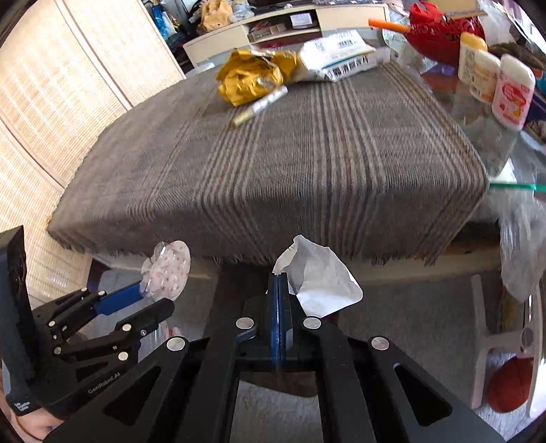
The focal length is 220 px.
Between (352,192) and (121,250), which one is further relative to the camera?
(121,250)

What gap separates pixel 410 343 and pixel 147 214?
0.56 metres

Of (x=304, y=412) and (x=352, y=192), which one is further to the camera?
(x=304, y=412)

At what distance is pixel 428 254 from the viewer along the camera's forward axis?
0.774ft

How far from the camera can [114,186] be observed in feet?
1.00

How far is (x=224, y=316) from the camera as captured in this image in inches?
11.81

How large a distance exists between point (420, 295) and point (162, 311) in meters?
0.52

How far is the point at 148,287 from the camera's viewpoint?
0.528ft

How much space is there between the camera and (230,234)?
256 millimetres

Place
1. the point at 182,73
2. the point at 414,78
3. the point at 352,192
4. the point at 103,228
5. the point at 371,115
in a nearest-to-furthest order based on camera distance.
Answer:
the point at 352,192, the point at 371,115, the point at 414,78, the point at 103,228, the point at 182,73

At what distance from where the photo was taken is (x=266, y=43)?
1.28 meters

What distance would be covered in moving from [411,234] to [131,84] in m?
1.19

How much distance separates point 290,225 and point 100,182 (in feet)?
1.34

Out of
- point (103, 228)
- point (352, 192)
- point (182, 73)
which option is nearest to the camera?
point (352, 192)

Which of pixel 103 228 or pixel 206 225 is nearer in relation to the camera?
pixel 206 225

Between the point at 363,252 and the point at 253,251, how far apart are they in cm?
14.5

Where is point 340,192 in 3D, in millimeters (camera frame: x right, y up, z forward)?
(55, 24, 173)

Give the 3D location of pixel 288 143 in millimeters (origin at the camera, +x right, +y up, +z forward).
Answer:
(15, 80, 215)

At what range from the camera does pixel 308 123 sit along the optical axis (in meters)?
0.23

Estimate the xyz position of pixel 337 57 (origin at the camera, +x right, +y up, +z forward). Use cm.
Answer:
(9.3, 23.7, 24.0)

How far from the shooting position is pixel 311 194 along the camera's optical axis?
18.1 cm

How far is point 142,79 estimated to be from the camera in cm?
78.3

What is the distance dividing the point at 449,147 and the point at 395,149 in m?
0.06
